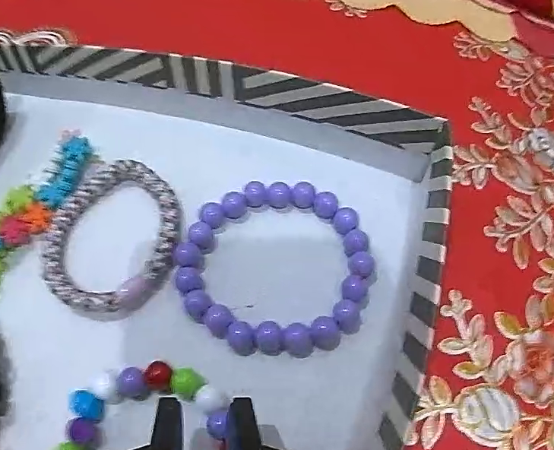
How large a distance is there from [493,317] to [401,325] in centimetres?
4.4

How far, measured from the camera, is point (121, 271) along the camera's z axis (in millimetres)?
164

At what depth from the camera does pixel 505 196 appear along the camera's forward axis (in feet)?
0.615

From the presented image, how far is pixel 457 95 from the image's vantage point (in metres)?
0.217

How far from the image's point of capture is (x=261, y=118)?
18.6cm

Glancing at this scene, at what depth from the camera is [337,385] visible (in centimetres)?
14.4

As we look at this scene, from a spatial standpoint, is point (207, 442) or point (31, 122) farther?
point (31, 122)

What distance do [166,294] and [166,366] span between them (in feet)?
0.091

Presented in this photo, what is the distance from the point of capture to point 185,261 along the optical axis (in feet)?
0.529

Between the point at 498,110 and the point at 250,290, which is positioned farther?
the point at 498,110

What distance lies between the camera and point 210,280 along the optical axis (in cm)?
16.2

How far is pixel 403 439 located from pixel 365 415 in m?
0.033

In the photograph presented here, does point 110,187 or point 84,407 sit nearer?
point 84,407

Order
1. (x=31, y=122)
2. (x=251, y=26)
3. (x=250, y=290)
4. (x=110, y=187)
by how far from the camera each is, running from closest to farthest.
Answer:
(x=250, y=290) < (x=110, y=187) < (x=31, y=122) < (x=251, y=26)

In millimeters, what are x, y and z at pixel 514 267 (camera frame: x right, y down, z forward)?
(95, 13, 170)

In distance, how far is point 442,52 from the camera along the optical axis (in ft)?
0.768

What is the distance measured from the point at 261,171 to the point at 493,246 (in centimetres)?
9.8

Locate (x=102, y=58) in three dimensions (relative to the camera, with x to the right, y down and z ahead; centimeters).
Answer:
(-7.1, -7.3, 18.2)

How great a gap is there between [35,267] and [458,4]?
27.6 cm

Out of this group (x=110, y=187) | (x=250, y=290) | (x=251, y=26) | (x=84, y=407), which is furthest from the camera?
(x=251, y=26)

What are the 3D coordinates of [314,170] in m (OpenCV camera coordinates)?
(0.015, -0.022, 0.186)

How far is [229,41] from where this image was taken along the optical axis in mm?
235
